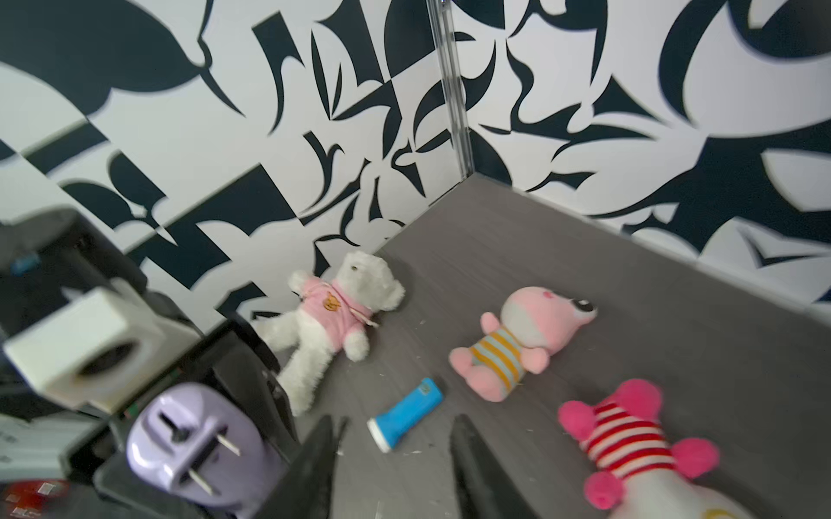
<question>How far do the fingertips need to slide left or right to match up with the pink plush toy at pixel (543,318)? Give it in meters.</question>
<answer>0.192 to the right</answer>
<question>How far to go forward till I'm level with the pink plush toy at pixel (543,318)? Give it in meters.</question>
<answer>0.260</answer>
